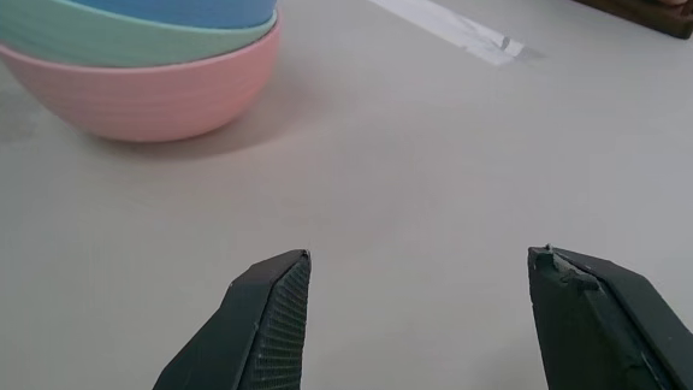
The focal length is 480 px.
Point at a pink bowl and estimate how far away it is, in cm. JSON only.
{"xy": [143, 90], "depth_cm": 19.9}
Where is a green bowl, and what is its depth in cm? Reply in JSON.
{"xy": [122, 31], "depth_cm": 18.2}
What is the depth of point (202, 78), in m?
0.207
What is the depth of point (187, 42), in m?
0.194
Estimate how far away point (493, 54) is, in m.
0.389
